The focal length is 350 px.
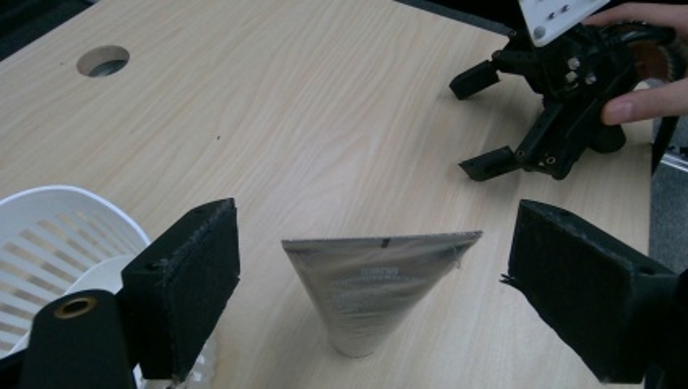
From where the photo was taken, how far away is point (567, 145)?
233 mm

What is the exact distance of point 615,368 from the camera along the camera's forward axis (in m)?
0.067

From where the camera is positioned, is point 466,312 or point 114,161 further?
point 114,161

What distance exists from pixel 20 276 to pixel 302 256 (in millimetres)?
173

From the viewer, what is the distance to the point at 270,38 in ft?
1.256

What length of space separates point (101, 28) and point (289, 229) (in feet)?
1.075

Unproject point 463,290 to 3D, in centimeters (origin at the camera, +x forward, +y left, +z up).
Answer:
(24.5, -8.4, -6.8)

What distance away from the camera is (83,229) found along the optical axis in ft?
0.603

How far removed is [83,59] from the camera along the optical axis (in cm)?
35.8

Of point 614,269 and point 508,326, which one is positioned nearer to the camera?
point 614,269

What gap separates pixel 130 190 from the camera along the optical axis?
0.276m

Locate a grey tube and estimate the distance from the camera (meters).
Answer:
(374, 284), 0.124 meters

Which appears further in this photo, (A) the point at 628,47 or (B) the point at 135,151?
(B) the point at 135,151

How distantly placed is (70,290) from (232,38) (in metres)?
0.291

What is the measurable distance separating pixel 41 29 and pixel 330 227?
179.4 centimetres

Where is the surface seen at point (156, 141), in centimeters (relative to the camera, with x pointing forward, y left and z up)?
(30.3, 16.1, 4.5)

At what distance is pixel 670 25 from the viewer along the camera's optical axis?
0.223 metres

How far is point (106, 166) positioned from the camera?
0.287 meters
